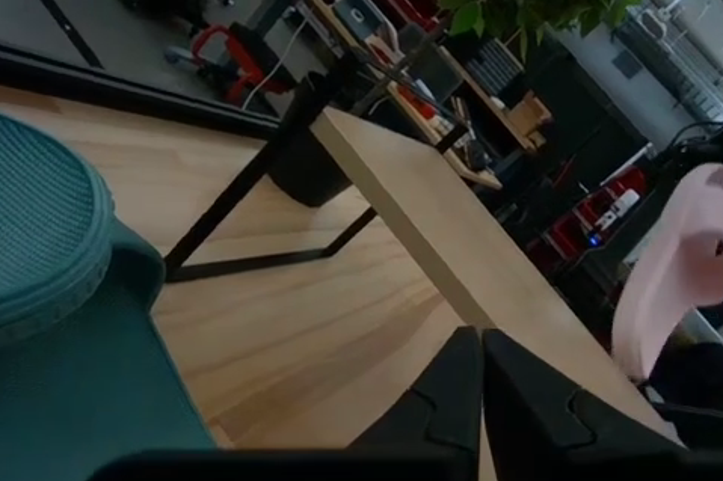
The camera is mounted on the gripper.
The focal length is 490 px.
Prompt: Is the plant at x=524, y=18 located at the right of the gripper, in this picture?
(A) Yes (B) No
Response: A

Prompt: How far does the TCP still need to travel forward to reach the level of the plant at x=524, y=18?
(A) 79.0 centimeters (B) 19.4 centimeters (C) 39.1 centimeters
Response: C

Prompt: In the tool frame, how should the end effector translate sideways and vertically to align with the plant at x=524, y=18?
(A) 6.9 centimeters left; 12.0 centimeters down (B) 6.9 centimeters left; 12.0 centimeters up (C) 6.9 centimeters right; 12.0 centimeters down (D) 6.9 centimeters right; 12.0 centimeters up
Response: D

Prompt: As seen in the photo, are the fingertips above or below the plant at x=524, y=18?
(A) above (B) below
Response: B

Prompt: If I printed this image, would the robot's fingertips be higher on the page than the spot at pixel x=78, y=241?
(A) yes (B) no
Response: B

